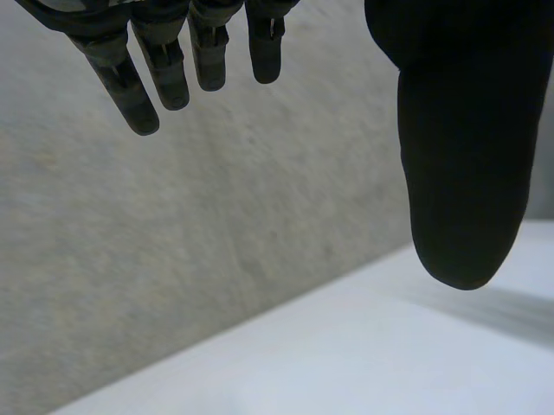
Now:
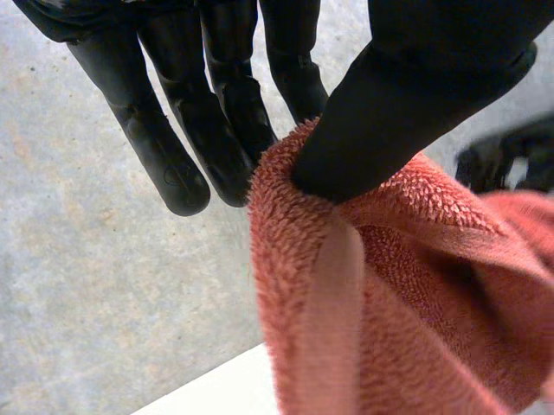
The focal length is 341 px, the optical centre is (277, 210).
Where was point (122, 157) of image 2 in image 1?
[74, 87]
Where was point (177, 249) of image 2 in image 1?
[138, 209]
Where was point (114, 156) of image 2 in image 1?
[63, 85]
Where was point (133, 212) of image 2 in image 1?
[84, 157]
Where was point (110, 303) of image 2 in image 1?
[45, 268]
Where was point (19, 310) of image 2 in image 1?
out of view
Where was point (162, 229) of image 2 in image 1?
[119, 182]
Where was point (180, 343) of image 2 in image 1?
[133, 323]
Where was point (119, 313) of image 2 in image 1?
[56, 281]
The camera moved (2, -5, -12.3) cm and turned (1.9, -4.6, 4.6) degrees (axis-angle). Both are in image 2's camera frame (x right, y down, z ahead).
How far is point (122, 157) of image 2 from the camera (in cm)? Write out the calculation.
In image 1: (74, 87)
Lens distortion: small
Without the rotation = (74, 87) rotated by (-1.9, 4.6, -4.6) degrees = (103, 119)
Disparity in y = 119 - 157 = -38 px
Pixels from centre = 119 - 210 = -91 px
Depth = (focal length × move down - pixels from centre × move ahead) / disparity = (341 × (-5) - (-91) × (-12.3)) / (-38) = (-1705 - 1119.3) / (-38) = -2824.3 / (-38) = 74.3 cm
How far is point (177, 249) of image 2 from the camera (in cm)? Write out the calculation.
In image 1: (138, 209)
Lens distortion: small
Without the rotation = (138, 209) rotated by (-1.9, 4.6, -4.6) degrees = (170, 230)
Disparity in y = 230 - 249 = -19 px
Pixels from centre = 230 - 210 = 20 px
Depth = (focal length × move down - pixels from centre × move ahead) / disparity = (341 × (-5) - 20 × (-12.3)) / (-19) = (-1705 - (-246)) / (-19) = -1459 / (-19) = 76.8 cm
